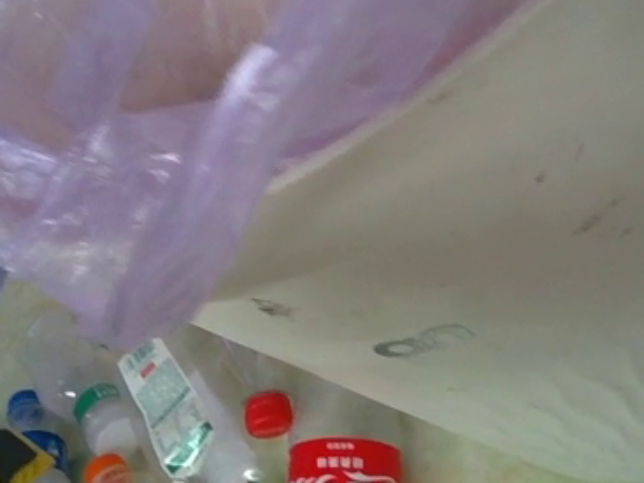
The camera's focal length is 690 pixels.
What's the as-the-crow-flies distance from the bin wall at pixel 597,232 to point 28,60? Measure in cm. 20.1
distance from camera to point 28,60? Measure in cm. 23.8
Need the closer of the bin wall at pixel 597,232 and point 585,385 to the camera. bin wall at pixel 597,232
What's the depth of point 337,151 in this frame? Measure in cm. 9.4
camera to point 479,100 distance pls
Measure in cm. 9.1
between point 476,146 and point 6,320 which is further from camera point 6,320
